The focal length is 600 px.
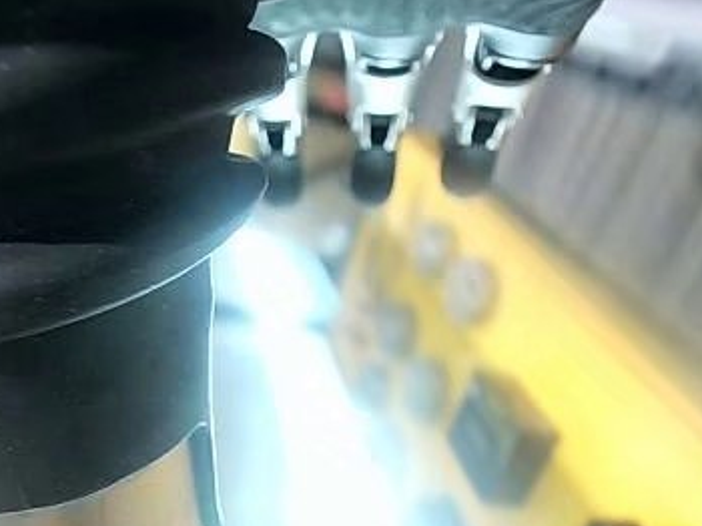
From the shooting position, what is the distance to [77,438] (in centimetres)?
6.7

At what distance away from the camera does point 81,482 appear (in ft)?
0.23

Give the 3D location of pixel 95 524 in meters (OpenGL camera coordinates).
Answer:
(-0.033, -0.034, -0.076)

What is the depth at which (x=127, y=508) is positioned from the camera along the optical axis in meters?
0.08

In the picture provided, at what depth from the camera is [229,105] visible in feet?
0.20

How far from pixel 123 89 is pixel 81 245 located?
0.02 metres

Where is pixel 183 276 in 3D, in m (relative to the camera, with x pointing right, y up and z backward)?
(-0.020, -0.002, -0.069)

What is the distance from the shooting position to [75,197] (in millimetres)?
55

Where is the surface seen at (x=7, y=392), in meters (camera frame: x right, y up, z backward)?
(-0.036, -0.014, -0.061)

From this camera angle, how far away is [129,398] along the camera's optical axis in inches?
2.71

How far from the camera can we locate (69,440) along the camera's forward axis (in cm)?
6.7

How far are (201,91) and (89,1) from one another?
1.3 centimetres

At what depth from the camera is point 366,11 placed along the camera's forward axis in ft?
0.31

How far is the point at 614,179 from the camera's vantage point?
2.634 feet
